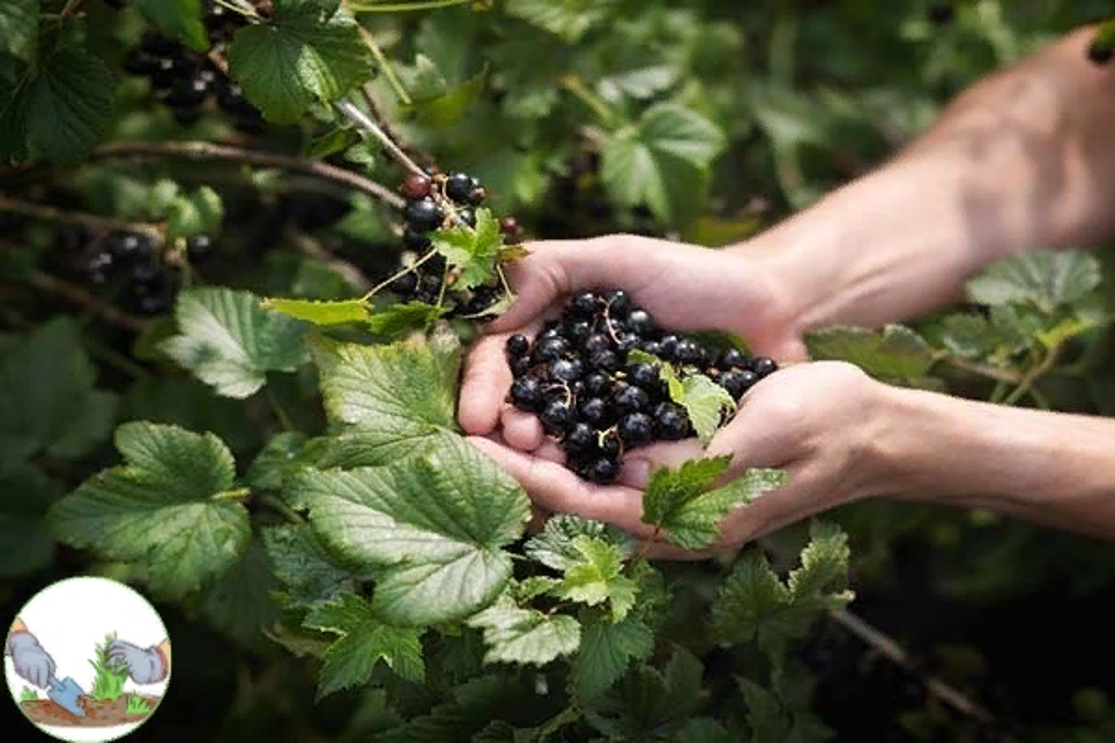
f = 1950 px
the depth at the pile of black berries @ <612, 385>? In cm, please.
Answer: approx. 78.2 cm
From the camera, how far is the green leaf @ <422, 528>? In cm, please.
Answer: approx. 72.9 cm
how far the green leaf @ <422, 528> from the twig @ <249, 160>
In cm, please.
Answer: approx. 24.7 cm
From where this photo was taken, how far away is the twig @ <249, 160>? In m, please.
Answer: approx. 0.897 m
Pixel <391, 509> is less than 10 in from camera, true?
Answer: nope
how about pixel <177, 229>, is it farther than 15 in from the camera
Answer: yep
